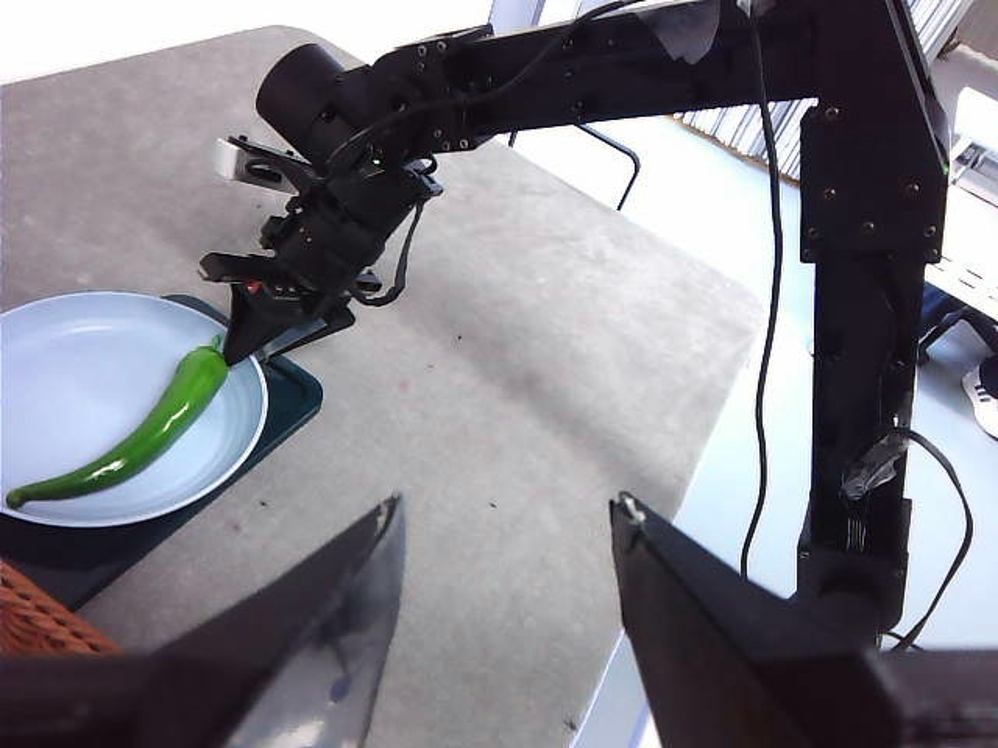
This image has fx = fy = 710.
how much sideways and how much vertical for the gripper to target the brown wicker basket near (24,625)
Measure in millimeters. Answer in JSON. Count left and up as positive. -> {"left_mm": 247, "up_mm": -173}
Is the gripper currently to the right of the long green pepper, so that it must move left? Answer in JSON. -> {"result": true}
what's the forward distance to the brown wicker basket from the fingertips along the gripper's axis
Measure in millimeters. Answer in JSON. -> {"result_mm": 186}
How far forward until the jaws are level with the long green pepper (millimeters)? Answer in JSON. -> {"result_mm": 324}
